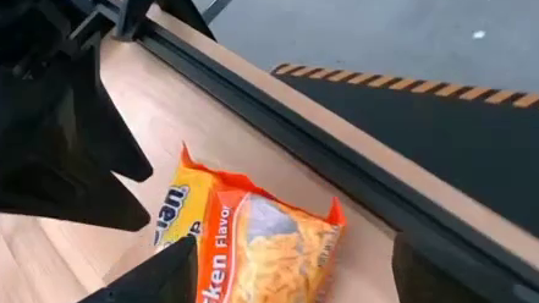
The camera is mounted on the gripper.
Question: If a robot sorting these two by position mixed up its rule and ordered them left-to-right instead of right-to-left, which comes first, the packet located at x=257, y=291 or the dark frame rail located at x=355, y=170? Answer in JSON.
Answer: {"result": "the packet"}

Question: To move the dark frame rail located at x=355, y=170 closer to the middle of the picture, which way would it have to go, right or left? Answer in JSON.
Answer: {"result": "left"}

